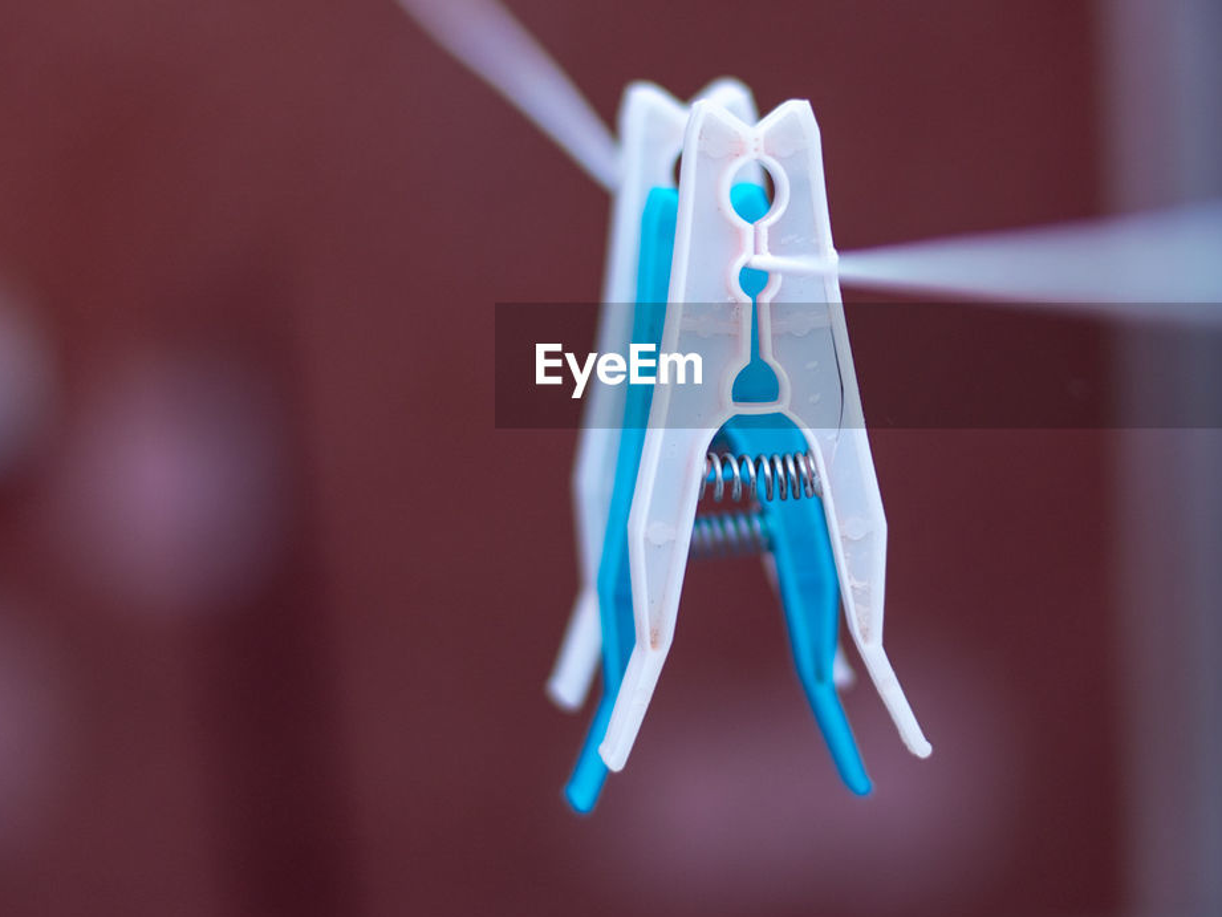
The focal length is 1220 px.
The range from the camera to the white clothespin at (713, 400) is 130 mm.
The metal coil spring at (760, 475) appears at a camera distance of 131 mm.
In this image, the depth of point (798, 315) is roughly 131 mm.
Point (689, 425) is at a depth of 130 mm.
